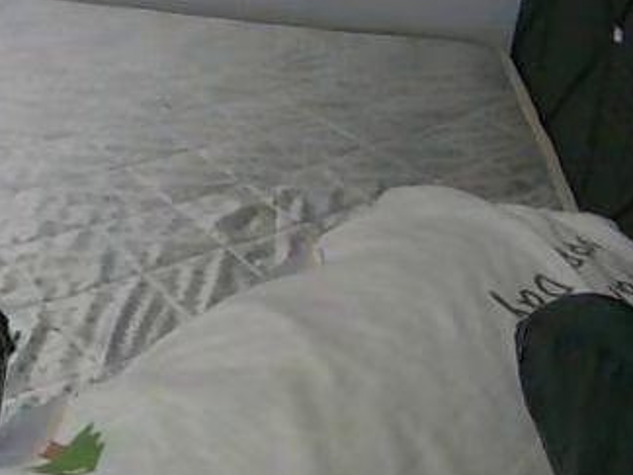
1. Could you tell me how far apart pixel [268, 407] and pixel [360, 208] really are in millimeters? Just the number.
517
2. Depth-wise, which is further back, pixel [268, 407] or pixel [592, 90]?
pixel [592, 90]
3. Which is at less depth: pixel [360, 208] or pixel [585, 368]?
pixel [585, 368]
4. Is pixel [174, 73] less than 2300 mm away from where the picture was taken? Reply YES or NO.
YES.
